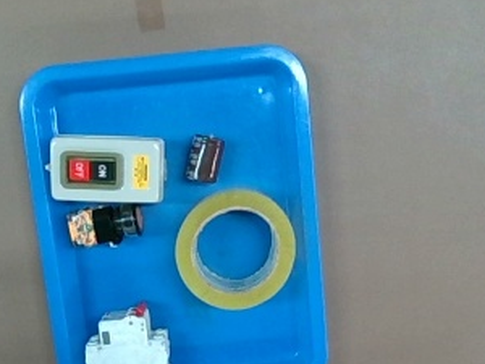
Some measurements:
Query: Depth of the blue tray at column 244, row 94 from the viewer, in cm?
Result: Approximately 59.9 centimeters.
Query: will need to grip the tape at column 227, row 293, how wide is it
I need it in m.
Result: Approximately 0.108 meters.
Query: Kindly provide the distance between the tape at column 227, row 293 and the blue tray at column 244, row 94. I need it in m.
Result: Approximately 0.190 meters.
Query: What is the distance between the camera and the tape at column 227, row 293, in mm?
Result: Approximately 588 millimeters.
